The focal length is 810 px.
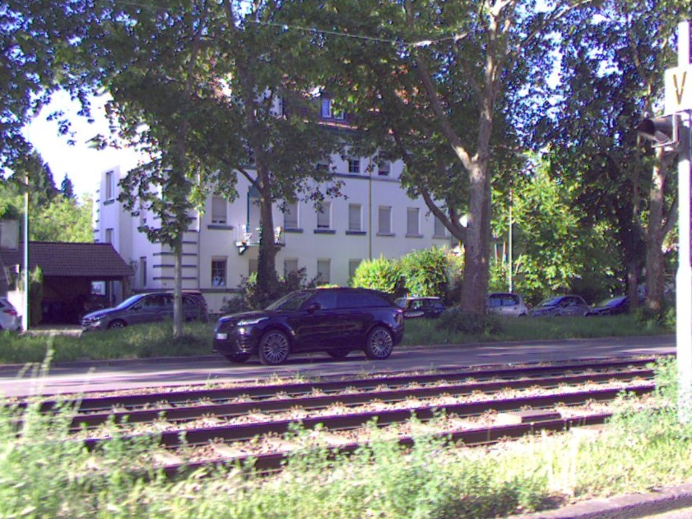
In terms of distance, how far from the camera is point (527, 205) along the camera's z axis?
5034 cm

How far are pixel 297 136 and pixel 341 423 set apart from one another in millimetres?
16323

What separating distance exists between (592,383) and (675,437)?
4.83 m

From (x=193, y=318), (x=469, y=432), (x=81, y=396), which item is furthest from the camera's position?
(x=193, y=318)

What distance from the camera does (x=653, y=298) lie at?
32.2 meters

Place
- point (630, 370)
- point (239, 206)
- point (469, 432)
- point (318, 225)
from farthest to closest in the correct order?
point (318, 225) → point (239, 206) → point (630, 370) → point (469, 432)

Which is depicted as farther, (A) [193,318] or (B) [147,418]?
(A) [193,318]

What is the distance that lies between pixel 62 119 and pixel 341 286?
27.9 metres

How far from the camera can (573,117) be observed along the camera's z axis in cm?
4117

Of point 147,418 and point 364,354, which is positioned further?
point 364,354

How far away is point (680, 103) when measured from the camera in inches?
316

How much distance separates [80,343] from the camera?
19.1m

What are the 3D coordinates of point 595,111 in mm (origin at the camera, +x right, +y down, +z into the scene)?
(12436, -7145, 41637)

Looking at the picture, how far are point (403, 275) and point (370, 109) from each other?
1825 centimetres

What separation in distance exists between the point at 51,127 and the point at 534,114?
24828 millimetres

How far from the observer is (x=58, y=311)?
43.8 meters

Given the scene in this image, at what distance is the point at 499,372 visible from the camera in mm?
15059

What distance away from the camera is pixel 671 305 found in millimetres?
32010

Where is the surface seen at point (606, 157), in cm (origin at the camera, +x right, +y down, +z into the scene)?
(1280, -486, 4111)

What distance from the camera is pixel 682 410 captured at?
6.76 metres

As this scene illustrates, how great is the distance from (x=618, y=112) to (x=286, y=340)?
79.6ft

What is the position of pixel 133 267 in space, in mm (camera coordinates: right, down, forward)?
(-11963, 460, 44919)

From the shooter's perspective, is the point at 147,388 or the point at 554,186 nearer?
the point at 147,388
